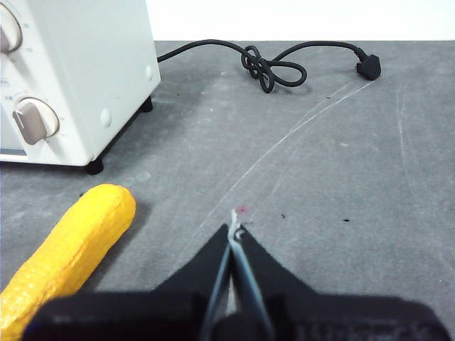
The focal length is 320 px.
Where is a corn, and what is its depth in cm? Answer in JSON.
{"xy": [67, 249], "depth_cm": 21.8}
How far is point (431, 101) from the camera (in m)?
0.441
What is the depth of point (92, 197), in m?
0.252
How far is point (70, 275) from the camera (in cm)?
21.2
